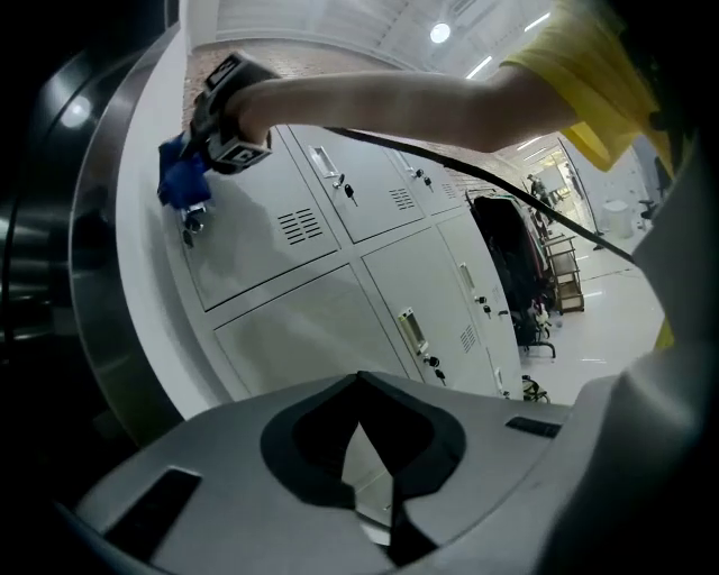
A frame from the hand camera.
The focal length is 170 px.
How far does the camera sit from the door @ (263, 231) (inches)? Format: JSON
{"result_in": 10.4}
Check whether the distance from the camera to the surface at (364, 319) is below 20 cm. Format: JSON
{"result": false}
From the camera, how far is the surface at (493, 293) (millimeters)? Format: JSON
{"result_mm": 559}
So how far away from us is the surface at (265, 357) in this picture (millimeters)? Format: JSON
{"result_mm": 235}
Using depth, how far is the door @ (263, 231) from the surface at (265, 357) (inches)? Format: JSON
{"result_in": 8.3}
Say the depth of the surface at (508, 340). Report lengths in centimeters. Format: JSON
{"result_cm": 57.3}
